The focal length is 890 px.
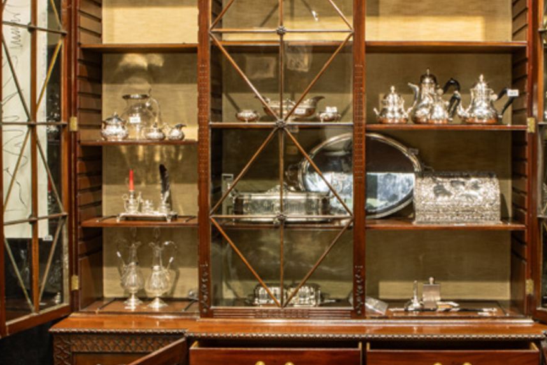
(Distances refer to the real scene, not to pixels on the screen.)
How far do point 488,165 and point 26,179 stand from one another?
1843 millimetres

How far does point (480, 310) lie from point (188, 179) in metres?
1.38

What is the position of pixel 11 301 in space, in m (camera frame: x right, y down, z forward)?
(-0.94, 0.43, 3.34)

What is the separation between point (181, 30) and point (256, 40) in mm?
515

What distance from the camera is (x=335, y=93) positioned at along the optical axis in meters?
3.64

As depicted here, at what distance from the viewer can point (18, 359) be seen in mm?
4031

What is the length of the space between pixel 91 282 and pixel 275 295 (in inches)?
33.4

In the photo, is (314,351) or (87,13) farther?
(87,13)

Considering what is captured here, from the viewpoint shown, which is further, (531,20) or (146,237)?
(146,237)

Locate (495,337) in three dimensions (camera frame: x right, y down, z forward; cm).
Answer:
(81, 56, 316)

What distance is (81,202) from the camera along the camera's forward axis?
3.76 meters

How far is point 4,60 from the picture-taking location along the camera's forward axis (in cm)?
338

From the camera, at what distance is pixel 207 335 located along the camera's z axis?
3299 millimetres

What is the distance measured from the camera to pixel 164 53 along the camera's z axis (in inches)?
155

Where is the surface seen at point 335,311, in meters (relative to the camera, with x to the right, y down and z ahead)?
(0.24, 0.51, 3.47)

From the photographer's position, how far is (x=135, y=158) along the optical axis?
157 inches

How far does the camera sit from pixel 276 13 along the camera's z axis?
358 centimetres

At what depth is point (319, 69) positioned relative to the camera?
3.56 metres

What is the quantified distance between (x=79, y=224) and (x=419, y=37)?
5.26 ft

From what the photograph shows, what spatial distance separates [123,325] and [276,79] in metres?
1.12
